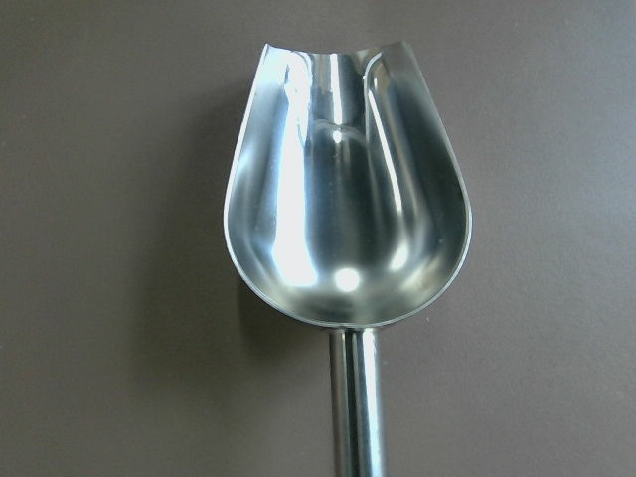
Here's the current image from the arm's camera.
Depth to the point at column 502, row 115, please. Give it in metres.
0.235m

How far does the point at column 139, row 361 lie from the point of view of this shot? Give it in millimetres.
211mm

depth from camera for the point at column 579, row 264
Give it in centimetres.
22.0cm

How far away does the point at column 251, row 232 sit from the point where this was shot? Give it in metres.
0.190m

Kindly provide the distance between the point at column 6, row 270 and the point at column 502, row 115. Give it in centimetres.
25.6cm

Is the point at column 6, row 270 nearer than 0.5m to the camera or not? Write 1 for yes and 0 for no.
1

